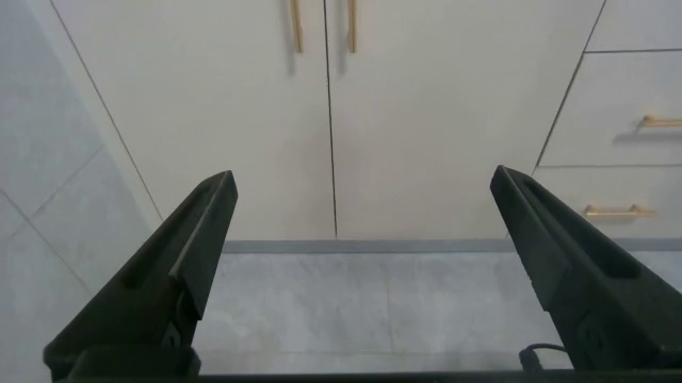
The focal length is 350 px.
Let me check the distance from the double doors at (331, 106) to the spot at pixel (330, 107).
0.1 inches
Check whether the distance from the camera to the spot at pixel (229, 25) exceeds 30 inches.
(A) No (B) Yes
A
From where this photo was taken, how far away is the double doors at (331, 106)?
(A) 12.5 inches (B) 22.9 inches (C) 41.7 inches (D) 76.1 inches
B
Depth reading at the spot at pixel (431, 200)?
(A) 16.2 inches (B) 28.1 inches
B
